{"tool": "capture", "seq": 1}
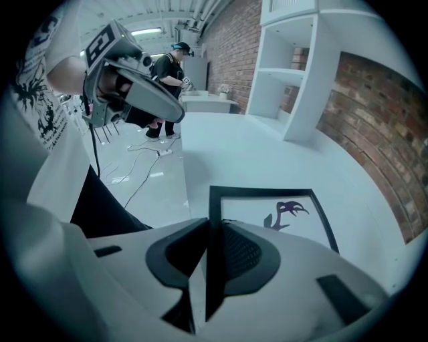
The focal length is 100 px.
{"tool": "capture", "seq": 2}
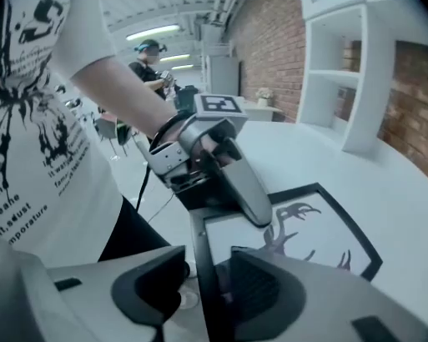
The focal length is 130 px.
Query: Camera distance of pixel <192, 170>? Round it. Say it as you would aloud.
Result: Fifteen centimetres.
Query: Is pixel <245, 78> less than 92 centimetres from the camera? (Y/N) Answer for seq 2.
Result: N.
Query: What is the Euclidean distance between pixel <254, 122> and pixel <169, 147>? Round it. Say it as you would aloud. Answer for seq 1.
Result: One hundred forty-four centimetres.
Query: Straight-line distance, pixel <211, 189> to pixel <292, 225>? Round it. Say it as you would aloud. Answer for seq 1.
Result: Fifteen centimetres.
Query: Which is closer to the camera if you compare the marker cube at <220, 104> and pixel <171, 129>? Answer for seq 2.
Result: The marker cube at <220, 104>.
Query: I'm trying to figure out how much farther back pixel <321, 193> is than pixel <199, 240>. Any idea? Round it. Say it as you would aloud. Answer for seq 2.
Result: Five centimetres.
